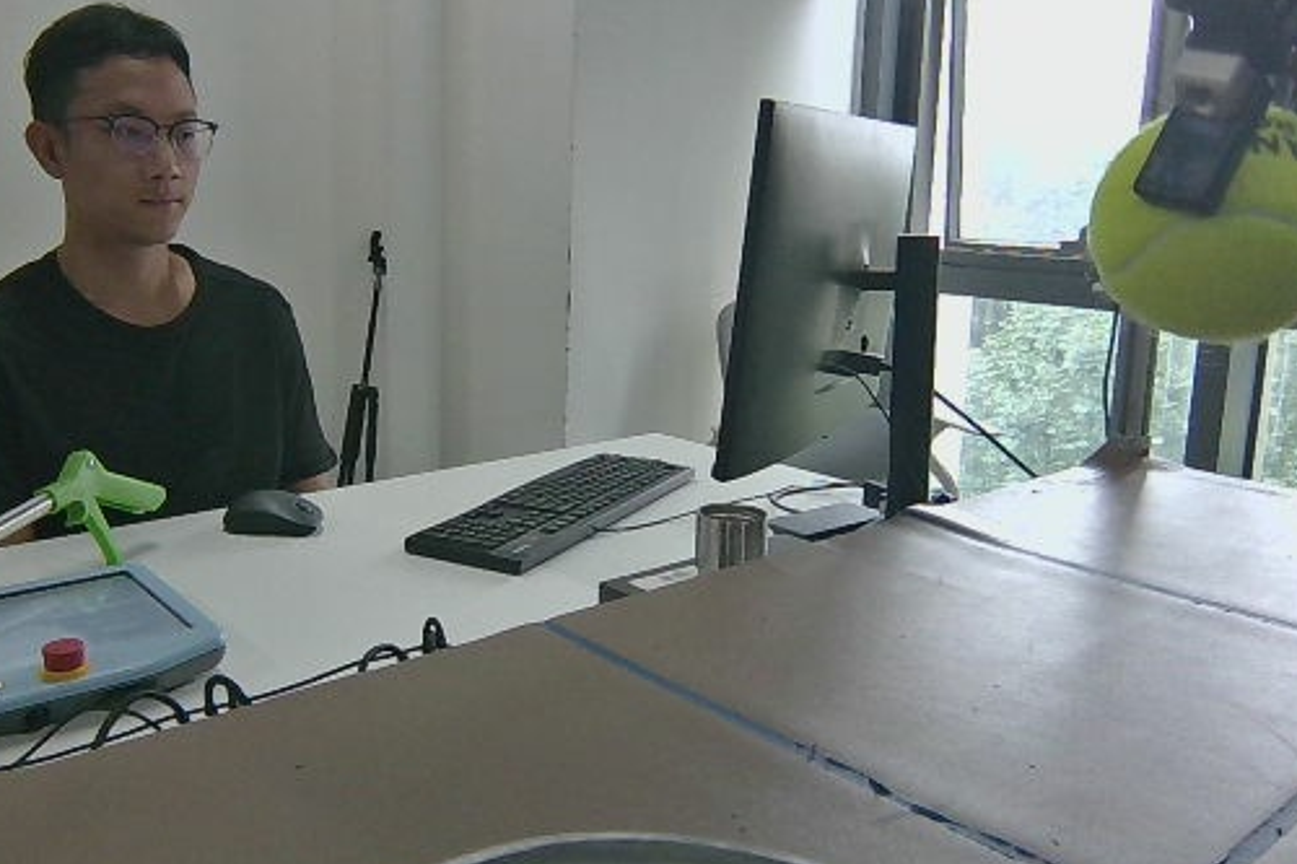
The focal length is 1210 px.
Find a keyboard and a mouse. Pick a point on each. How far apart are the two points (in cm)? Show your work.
Keyboard: at (540, 517), depth ≈ 131.6 cm
Mouse: at (265, 512), depth ≈ 129.4 cm
Offset in the image plane ≈ 29.5 cm
Depth offset = 131.6 - 129.4 = 2.2 cm
Total distance = √(offset in the image plane² + depth offset²) = √(29.5² + 2.2²) = 29.6 cm
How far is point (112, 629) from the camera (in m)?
0.956
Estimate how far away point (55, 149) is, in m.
1.355
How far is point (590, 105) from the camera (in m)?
2.394
